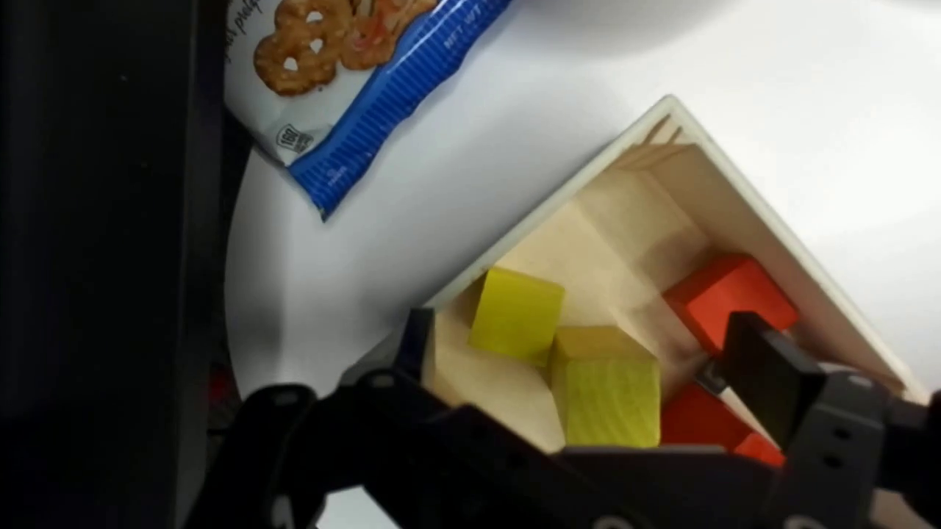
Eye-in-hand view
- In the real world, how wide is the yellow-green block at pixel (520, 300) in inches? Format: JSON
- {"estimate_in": 1.1}
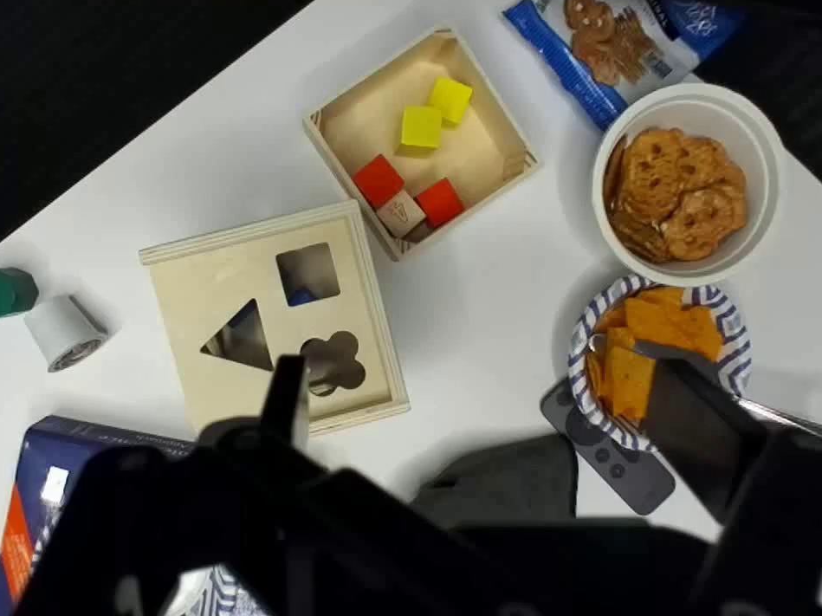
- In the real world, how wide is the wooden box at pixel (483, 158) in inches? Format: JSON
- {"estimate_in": 5.3}
